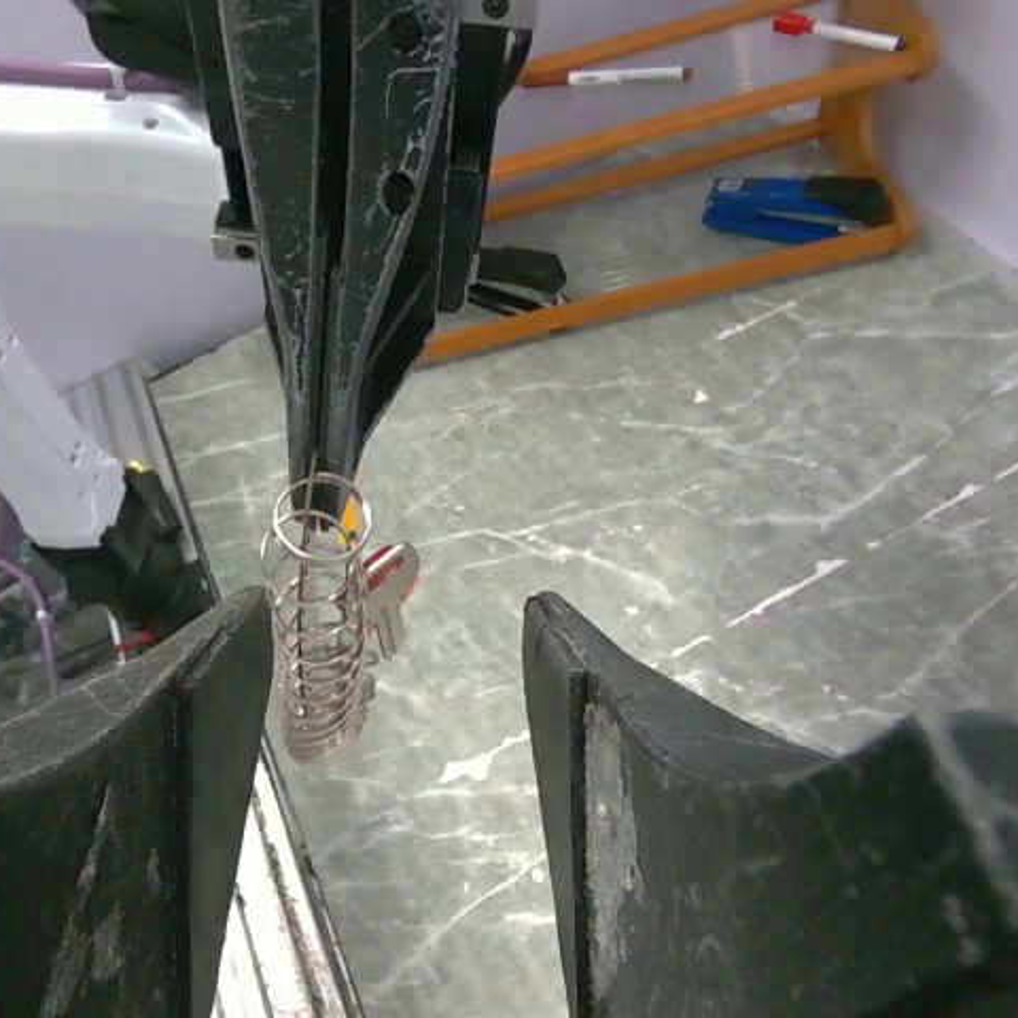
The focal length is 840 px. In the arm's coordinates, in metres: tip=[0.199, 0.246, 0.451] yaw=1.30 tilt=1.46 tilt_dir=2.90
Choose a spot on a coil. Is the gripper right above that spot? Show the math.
Coil: at (312, 552)
Where the gripper would land: (585, 911)
Error right in the picture ~ -0.031 m
Error up in the picture ~ 0.029 m
Picture right, in the arm's axes = (cos(yaw), sin(yaw)) = (cos(1.30), sin(1.30)) = (0.267, 0.964)
Picture up, in the arm's axes = (-sin(yaw), cos(yaw)) = (-0.964, 0.267)
Move = error right * picture right + error up * picture up = -0.031 * (0.267, 0.964) + 0.029 * (-0.964, 0.267) = (-0.036, -0.022) m
New position = tip + move = (0.199, 0.246) + (-0.036, -0.022) = (0.163, 0.224) m
Length of the move = sqrt((-0.036)**2 + (-0.022)**2) = 0.042 m
Lined up (within 0.02 m)? 0.042 >= 0.02, so no
